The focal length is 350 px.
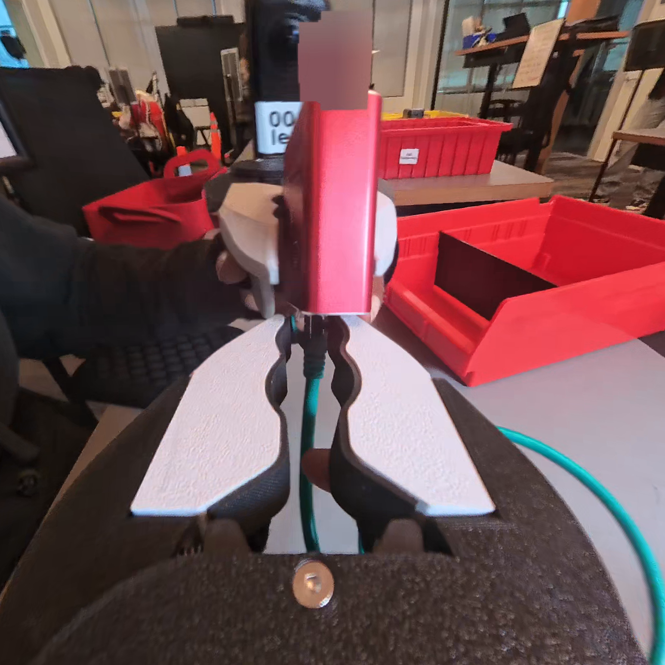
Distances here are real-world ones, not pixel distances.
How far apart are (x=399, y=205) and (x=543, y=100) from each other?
3.119 m

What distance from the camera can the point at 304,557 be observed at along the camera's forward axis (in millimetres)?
51

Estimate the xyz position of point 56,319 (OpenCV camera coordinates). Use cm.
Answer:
(-26.9, -1.2, 32.1)

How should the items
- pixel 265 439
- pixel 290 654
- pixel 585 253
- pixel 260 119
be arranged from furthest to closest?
pixel 585 253 > pixel 260 119 > pixel 265 439 > pixel 290 654

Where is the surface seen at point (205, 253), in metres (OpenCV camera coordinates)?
(-0.112, -0.068, 0.300)

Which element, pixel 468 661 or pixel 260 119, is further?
pixel 260 119

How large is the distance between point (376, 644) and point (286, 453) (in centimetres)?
3.6

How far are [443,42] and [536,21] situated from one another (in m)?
2.198

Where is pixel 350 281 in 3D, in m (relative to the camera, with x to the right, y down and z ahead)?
(0.005, -0.015, 0.105)

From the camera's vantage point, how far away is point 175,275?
310 mm

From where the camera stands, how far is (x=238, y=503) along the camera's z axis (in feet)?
0.211

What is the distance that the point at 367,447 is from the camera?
0.074 meters

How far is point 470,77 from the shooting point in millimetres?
4693

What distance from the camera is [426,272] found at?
0.479 metres

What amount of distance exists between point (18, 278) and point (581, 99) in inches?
260.73

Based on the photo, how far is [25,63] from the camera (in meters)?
4.595

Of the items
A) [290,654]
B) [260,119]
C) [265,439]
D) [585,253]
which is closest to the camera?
[290,654]

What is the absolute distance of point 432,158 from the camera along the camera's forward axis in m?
0.826

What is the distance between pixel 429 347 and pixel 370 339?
10.38 inches

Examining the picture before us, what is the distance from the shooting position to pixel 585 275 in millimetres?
482

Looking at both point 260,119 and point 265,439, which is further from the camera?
point 260,119

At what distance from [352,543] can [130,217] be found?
2.503 feet
